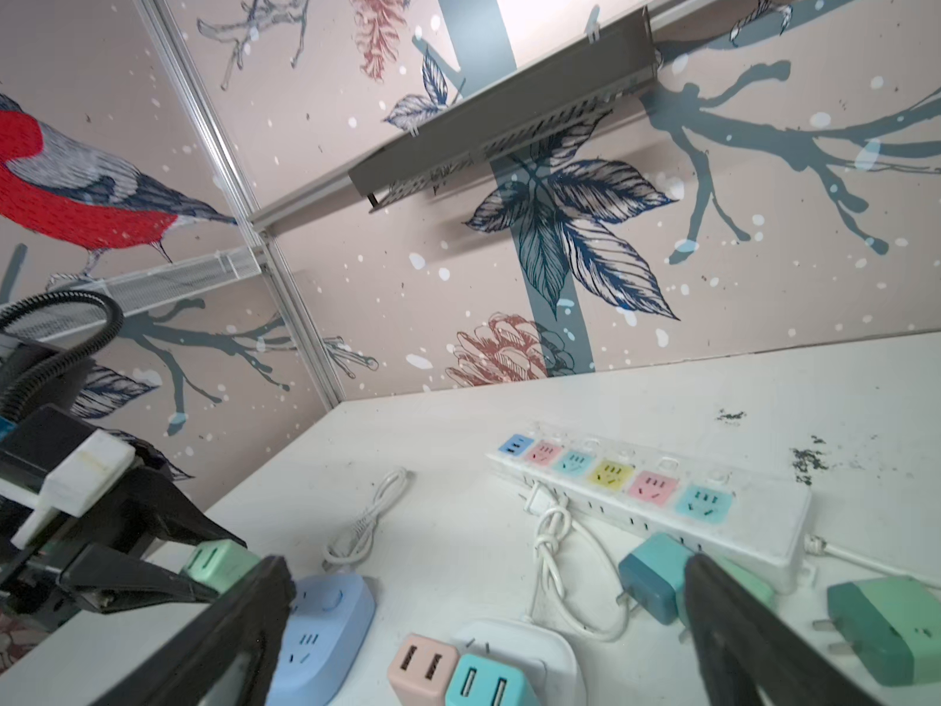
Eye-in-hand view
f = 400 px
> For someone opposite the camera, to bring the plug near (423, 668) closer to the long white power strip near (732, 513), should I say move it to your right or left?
Left
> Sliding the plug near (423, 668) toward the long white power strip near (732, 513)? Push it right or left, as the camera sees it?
Right
